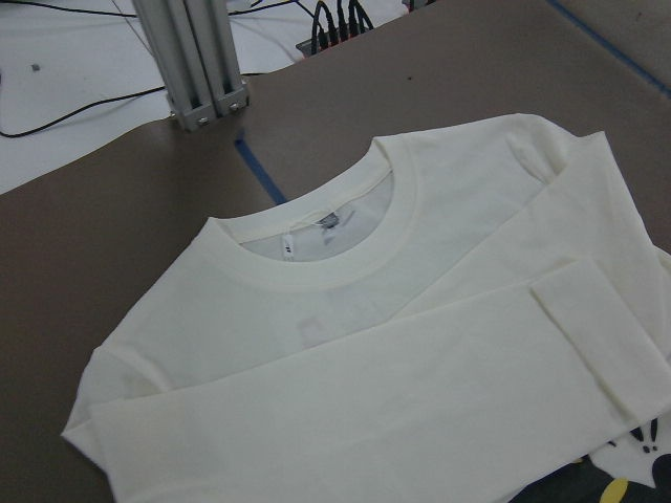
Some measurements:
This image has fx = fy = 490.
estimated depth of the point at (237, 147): 44 cm
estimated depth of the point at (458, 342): 36 cm
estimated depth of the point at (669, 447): 33 cm
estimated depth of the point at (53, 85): 61 cm
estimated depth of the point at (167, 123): 45 cm
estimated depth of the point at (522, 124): 45 cm
